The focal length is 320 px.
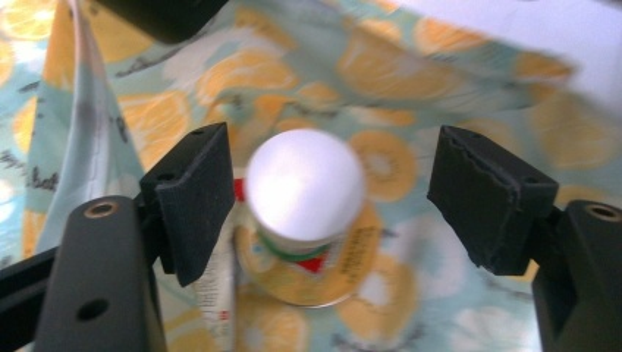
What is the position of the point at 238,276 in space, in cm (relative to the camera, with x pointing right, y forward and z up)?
(-3.8, 16.6, -5.2)

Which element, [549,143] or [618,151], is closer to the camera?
[618,151]

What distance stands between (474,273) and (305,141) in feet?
0.43

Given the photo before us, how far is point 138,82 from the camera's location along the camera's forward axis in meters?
0.20

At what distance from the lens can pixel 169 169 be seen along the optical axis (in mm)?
83

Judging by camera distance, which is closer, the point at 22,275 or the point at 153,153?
the point at 22,275

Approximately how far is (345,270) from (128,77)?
0.17 meters

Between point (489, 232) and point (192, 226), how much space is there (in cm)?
8.0

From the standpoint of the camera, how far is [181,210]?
0.254ft

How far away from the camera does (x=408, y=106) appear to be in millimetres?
213

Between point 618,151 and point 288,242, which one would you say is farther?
point 618,151

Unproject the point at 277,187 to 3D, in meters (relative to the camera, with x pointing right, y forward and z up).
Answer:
(-0.011, 0.109, -0.004)

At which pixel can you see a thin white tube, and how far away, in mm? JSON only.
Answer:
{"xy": [217, 292], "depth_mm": 146}

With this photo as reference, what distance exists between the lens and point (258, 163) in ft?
0.37

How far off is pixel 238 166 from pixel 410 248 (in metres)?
0.11

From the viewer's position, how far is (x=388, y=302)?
0.17m

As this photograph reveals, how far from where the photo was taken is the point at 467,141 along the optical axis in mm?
98

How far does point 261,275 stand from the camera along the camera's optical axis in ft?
0.48
